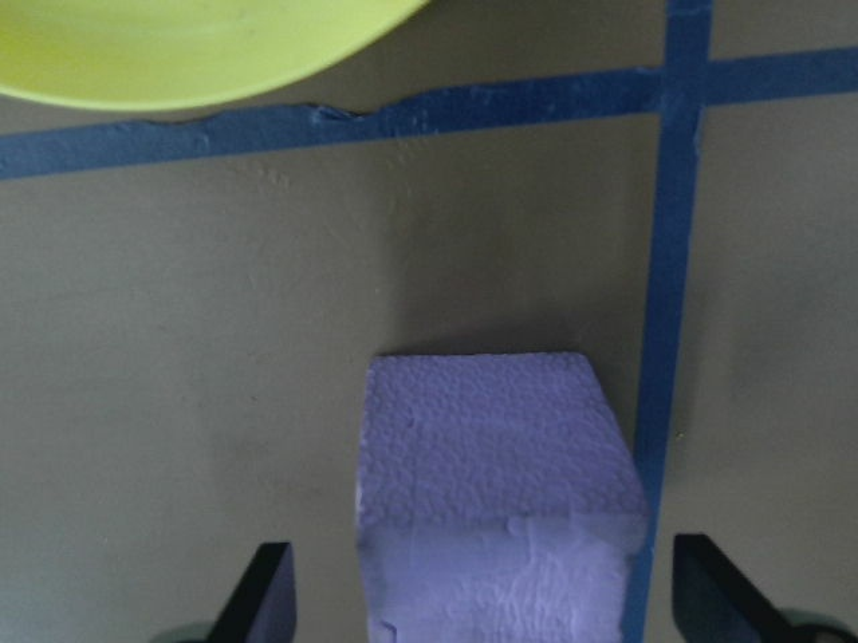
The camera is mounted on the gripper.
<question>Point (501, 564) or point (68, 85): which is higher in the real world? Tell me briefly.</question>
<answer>It's point (501, 564).</answer>
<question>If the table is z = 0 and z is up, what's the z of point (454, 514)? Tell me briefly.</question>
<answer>Its height is 2.3 in.</answer>
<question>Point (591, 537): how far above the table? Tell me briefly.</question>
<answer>It's 2.3 in up.</answer>
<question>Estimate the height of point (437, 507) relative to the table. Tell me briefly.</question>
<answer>Its height is 2.2 in.</answer>
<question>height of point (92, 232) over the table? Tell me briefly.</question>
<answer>It's 0.0 in up.</answer>
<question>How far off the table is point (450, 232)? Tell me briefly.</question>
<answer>Its height is 0.0 in.</answer>
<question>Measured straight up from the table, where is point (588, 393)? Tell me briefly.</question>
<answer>It's 0.8 in up.</answer>
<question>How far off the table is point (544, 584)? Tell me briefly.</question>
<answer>Its height is 2.3 in.</answer>
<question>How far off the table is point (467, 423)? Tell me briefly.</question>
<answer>Its height is 1.2 in.</answer>
